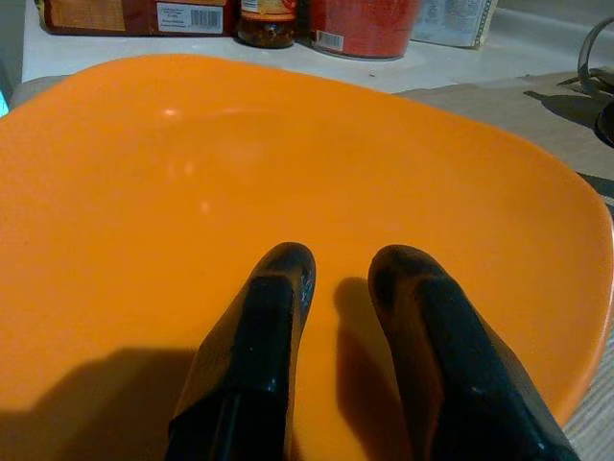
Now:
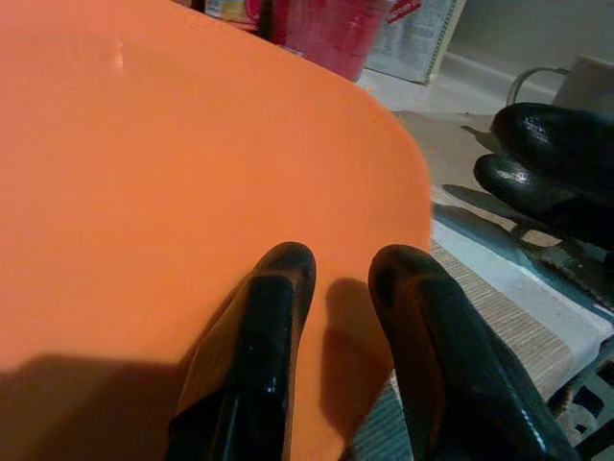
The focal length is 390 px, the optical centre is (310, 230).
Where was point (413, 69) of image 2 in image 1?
[462, 34]
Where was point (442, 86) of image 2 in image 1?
[495, 48]
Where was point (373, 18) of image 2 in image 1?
out of view
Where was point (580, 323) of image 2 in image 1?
out of view
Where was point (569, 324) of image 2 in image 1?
out of view
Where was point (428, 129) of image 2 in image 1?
[487, 101]
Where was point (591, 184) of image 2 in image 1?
out of view
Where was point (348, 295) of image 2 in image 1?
moved
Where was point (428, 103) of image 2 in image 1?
[482, 70]
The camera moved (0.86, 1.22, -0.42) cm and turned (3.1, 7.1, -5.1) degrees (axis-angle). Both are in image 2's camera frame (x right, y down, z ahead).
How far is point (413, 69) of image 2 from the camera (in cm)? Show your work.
Same point in image 1: (462, 34)
Lens distortion: small
Without the rotation = (462, 34) rotated by (-3.1, -7.1, 5.1) degrees = (420, 78)
Shift in y = 78 − 69 = 9 px, too small to triangulate
Depth by eye ≈ 49.9 cm
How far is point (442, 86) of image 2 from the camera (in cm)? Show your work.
Same point in image 1: (495, 48)
Lens distortion: small
Without the rotation = (495, 48) rotated by (-3.1, -7.1, 5.1) degrees = (449, 95)
Shift in y = 95 − 86 = 9 px, too small to triangulate
Depth by eye ≈ 52.7 cm
